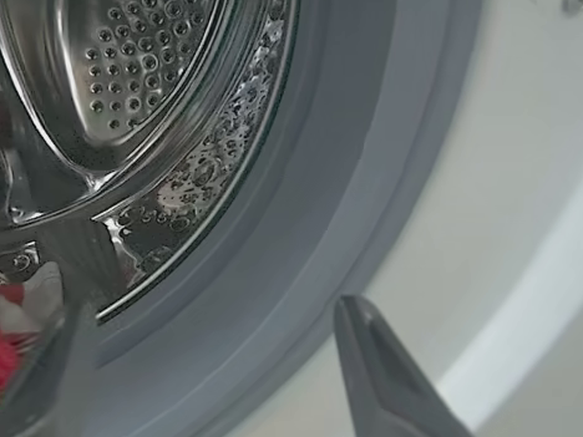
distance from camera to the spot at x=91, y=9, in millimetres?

389 millimetres

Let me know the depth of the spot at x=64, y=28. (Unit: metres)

0.391 metres

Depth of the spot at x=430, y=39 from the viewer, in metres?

0.151 metres

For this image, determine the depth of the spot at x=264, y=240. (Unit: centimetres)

19.2 centimetres

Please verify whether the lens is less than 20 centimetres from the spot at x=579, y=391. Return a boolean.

False

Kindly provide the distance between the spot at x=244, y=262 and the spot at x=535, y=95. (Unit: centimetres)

9.6 centimetres

